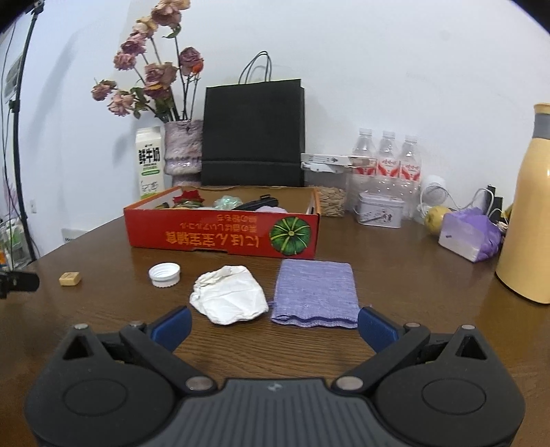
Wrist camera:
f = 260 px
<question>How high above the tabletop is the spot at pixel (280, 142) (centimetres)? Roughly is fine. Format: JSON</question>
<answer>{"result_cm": 17}</answer>
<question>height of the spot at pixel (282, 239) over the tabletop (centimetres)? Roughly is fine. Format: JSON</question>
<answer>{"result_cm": 3}</answer>
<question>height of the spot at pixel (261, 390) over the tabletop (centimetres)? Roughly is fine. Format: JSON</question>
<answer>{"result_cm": 11}</answer>
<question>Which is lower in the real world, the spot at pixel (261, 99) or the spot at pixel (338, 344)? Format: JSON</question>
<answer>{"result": "spot at pixel (338, 344)"}</answer>
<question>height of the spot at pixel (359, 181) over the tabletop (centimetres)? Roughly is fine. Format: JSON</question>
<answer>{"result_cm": 9}</answer>
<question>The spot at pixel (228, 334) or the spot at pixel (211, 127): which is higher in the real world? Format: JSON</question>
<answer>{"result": "spot at pixel (211, 127)"}</answer>
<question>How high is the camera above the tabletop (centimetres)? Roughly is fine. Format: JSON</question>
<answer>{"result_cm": 16}</answer>
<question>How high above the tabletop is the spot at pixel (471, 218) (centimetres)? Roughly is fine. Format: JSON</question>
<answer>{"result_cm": 7}</answer>
